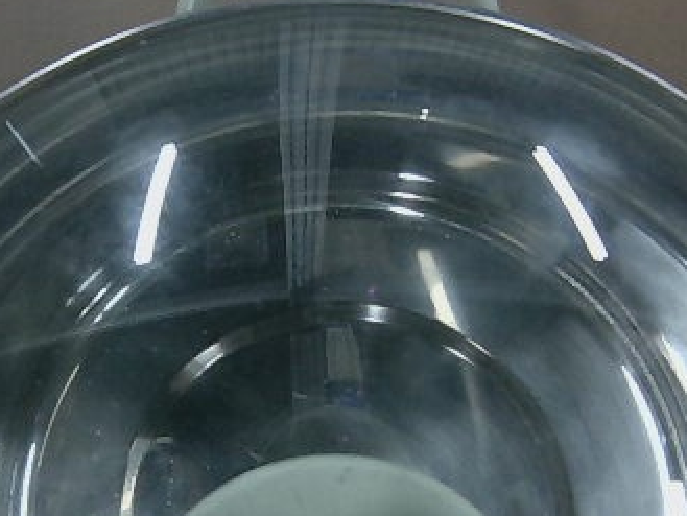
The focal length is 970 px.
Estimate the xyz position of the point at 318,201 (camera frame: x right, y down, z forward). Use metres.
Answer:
(-0.006, -0.012, 0.211)

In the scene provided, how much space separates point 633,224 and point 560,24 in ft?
0.50

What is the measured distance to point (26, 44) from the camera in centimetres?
33.4

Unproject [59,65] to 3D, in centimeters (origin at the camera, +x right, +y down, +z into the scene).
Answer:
(-5.5, -3.7, 18.6)

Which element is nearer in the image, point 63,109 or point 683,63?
point 63,109

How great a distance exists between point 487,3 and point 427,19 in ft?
0.10

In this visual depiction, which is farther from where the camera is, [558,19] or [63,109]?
[558,19]

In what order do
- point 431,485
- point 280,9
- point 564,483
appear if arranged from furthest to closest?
point 564,483
point 280,9
point 431,485

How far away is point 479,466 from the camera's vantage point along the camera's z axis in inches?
8.62

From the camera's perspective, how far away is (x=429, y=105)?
0.20 meters

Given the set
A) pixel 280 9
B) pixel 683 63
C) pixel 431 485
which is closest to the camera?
pixel 431 485

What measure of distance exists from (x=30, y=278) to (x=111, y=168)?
0.03m

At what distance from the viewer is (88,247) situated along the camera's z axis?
0.21 metres

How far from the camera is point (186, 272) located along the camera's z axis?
215 millimetres

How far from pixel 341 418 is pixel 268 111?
71 mm

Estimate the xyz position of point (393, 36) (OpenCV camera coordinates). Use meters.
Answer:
(0.009, -0.043, 0.192)

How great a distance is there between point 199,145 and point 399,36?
1.81 inches

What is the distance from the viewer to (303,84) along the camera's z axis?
19.7 centimetres

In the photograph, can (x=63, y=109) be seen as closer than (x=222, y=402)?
Yes

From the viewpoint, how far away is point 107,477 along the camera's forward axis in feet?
0.72

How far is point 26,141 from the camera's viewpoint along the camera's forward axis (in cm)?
19.1

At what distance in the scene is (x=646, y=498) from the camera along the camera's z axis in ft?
0.70

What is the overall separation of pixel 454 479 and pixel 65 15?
0.21 m
